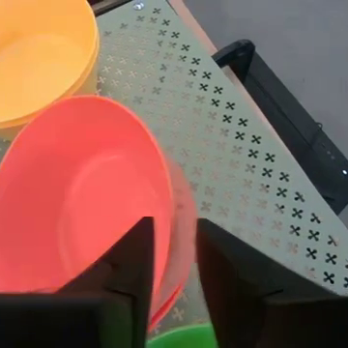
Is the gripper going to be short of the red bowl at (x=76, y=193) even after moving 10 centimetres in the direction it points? No.
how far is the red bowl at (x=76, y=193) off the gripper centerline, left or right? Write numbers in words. Five centimetres left.
